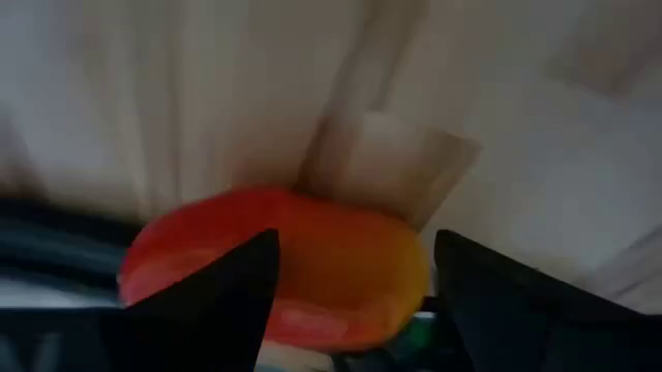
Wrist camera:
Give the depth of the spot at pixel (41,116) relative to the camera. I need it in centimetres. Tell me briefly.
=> That's 13.4 cm.
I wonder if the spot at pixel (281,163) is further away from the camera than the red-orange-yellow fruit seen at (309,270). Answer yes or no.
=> yes
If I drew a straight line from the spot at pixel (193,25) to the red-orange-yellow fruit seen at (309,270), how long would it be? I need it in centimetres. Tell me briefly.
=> About 8.7 cm, straight-line.
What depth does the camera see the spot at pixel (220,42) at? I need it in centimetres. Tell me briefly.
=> The depth is 10.7 cm.
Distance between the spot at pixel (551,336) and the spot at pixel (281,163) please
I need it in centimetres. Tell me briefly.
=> About 10.7 cm, straight-line.
